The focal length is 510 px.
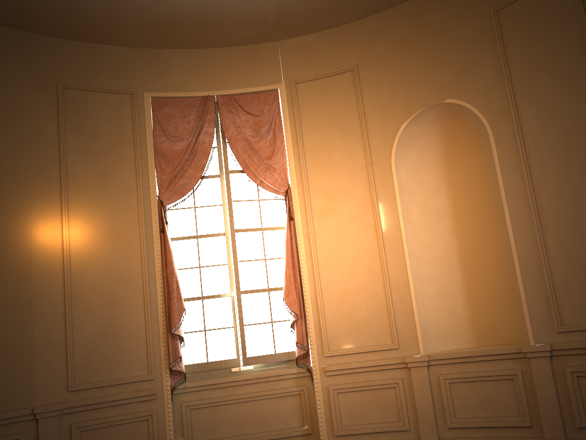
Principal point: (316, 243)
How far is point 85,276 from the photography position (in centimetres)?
453

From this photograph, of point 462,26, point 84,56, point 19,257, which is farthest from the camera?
point 84,56

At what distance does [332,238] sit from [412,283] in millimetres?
886

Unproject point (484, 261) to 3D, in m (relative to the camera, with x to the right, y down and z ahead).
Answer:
(1.59, 0.17, 4.79)

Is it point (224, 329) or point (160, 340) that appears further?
point (224, 329)

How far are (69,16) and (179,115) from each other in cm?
126

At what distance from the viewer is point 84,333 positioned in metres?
4.42

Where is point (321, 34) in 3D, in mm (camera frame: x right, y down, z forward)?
(51, -2174, 5276)

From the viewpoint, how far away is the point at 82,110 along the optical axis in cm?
482

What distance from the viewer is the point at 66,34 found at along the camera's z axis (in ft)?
15.8

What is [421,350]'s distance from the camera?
4.54 meters

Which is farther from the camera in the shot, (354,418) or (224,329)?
(224,329)

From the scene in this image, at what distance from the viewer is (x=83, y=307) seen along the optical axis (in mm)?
4466

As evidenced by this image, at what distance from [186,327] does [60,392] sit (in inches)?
47.5

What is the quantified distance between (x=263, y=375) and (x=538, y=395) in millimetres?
2442

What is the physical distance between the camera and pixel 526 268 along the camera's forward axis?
415 centimetres

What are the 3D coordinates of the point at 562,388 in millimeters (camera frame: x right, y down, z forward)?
(1905, 1122, 3924)

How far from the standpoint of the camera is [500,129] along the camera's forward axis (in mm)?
4355

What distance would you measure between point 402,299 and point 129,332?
2501 millimetres

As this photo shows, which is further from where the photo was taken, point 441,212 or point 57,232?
point 441,212

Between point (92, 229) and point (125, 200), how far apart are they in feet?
1.33

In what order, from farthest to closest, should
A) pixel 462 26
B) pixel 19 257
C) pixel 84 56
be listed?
pixel 84 56
pixel 462 26
pixel 19 257

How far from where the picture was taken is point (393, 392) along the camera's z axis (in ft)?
15.1
